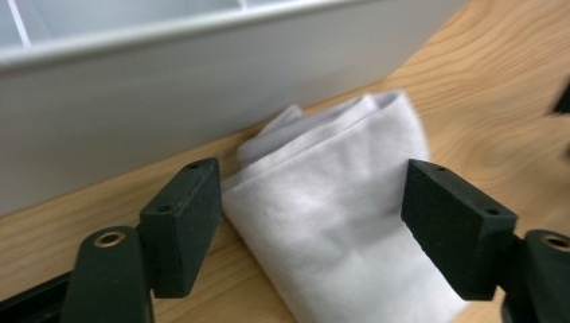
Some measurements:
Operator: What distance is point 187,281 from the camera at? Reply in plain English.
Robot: Close to 2.9 in.
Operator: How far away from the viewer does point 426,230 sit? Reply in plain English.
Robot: That's 3.7 in.
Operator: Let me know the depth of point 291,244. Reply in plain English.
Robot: Estimated at 5.3 in.
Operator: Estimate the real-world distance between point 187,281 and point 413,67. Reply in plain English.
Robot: About 9.3 in apart.
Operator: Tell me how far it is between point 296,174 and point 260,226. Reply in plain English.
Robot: Roughly 1.2 in.
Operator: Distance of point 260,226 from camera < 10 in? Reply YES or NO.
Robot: YES
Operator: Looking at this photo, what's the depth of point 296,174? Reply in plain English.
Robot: That's 5.3 in.
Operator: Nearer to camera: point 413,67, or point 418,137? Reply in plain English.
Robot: Point 418,137, I think.
